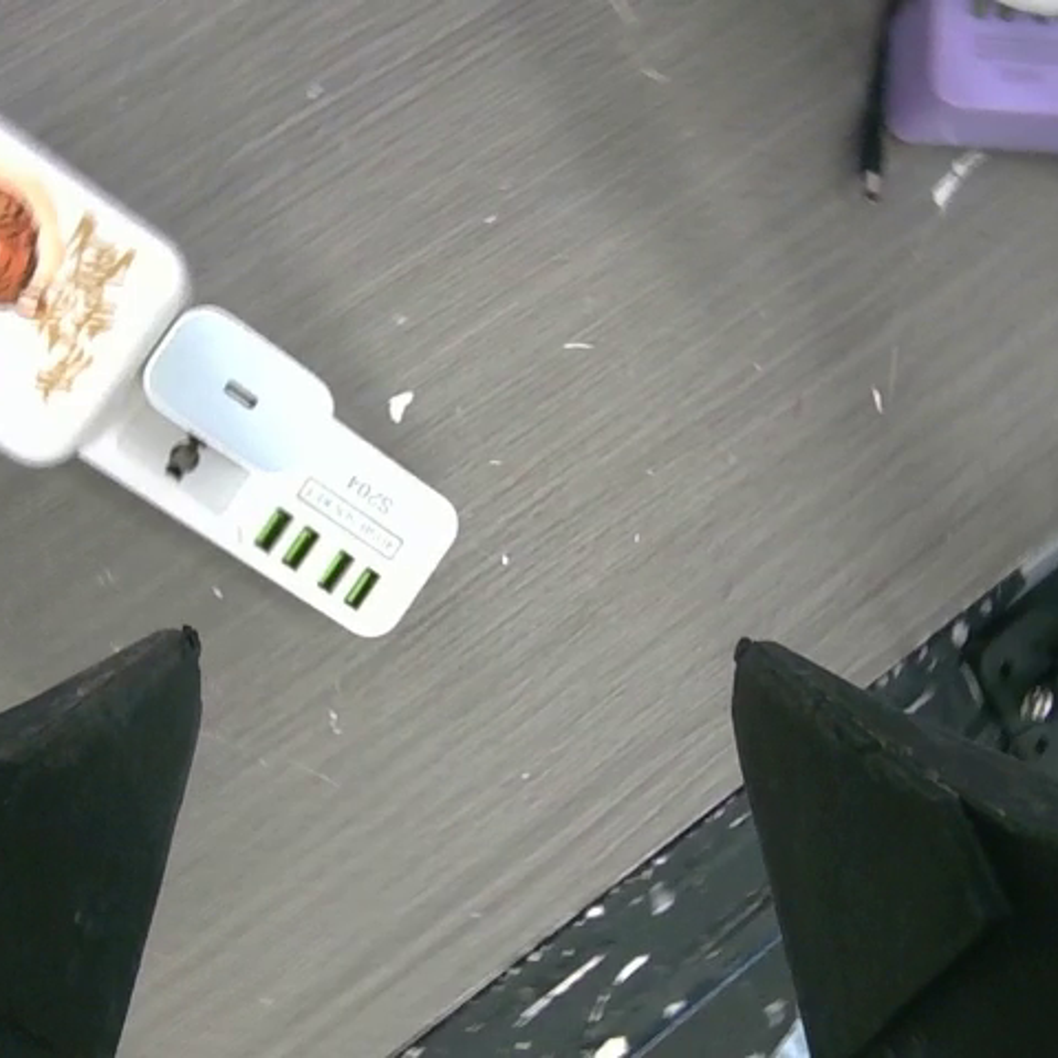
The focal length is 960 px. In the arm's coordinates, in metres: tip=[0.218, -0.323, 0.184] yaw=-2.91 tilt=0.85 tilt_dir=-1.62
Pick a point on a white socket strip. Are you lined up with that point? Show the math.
White socket strip: pixel (3, 292)
Where the gripper would land if it went straight down: (331, 566)
Error right in the picture ≈ -0.075 m
Error up in the picture ≈ 0.064 m
Picture right, in the arm's axes = (cos(yaw), sin(yaw)) = (cos(-2.91), sin(-2.91)) = (-0.973, -0.230)
Picture up, in the arm's axes = (-sin(yaw), cos(yaw)) = (0.230, -0.973)
Move = error right * picture right + error up * picture up = -0.075 * (-0.973, -0.230) + 0.064 * (0.230, -0.973) = (0.088, -0.045) m
Target = tip + move = (0.218, -0.323) + (0.088, -0.045) = (0.306, -0.368) m
Length of the move = sqrt(0.088^2 + (-0.045)^2) = 0.099 m
Lined up (within 0.02 m)? 0.099 >= 0.02, so no
